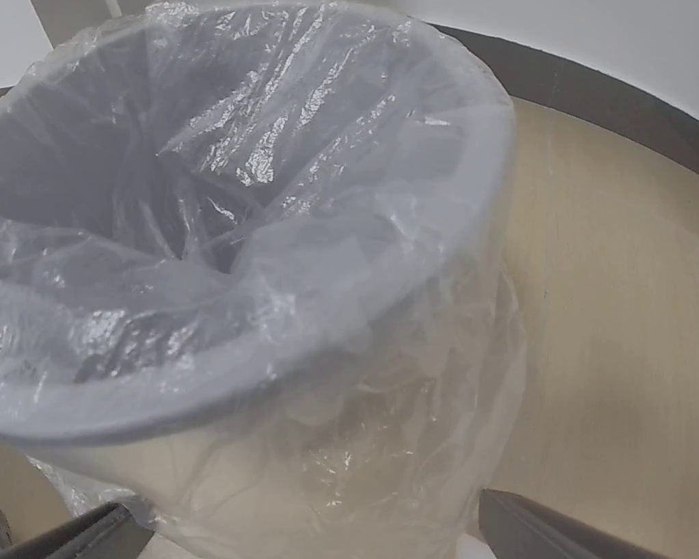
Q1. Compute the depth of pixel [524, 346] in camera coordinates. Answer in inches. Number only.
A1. 12.2

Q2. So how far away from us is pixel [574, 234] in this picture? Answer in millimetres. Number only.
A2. 403

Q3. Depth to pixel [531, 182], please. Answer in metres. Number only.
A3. 0.451

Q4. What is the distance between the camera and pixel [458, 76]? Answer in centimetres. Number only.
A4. 10.4

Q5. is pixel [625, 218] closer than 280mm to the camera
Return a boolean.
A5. False

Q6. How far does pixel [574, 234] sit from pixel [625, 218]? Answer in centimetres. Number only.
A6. 11.2

